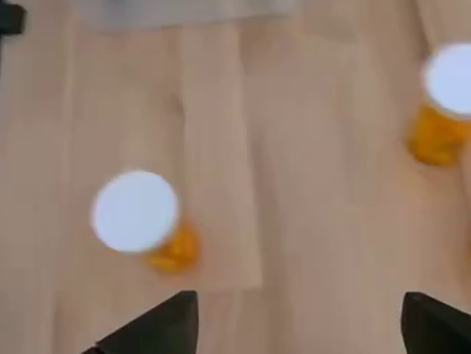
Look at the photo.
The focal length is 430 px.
jaw tip to the round white cap @ (468, 75) distance ... 185 millimeters
